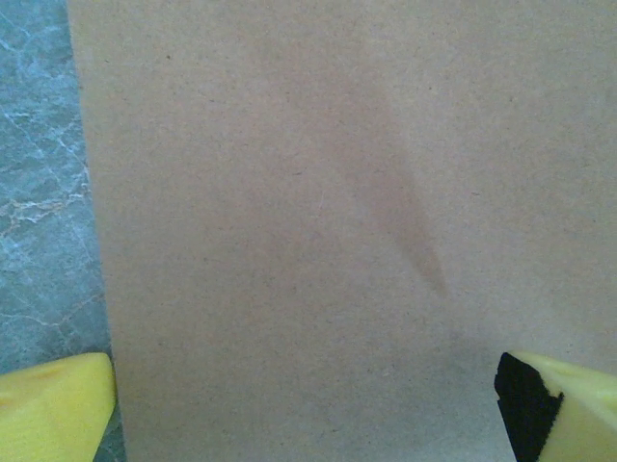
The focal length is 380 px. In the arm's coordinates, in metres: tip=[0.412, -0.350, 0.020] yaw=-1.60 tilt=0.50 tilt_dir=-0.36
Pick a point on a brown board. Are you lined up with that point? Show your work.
Brown board: at (354, 196)
Spot straight below the gripper: (305, 364)
Gap right in the image ~ 0.014 m
Gap up in the image ~ 0.044 m
Image right, in the arm's axes = (cos(yaw), sin(yaw)) = (cos(-1.60), sin(-1.60)) = (-0.029, -1.000)
Image up, in the arm's axes = (-sin(yaw), cos(yaw)) = (1.000, -0.029)
Move = gap right * image right + gap up * image up = 0.014 * (-0.029, -1.000) + 0.044 * (1.000, -0.029) = (0.044, -0.015) m
New position = tip + move = (0.412, -0.350) + (0.044, -0.015) = (0.456, -0.365) m
Length of the move = sqrt(0.044**2 + (-0.015)**2) = 0.046 m
Lined up (within 0.02 m)? 0.046 >= 0.02, so no
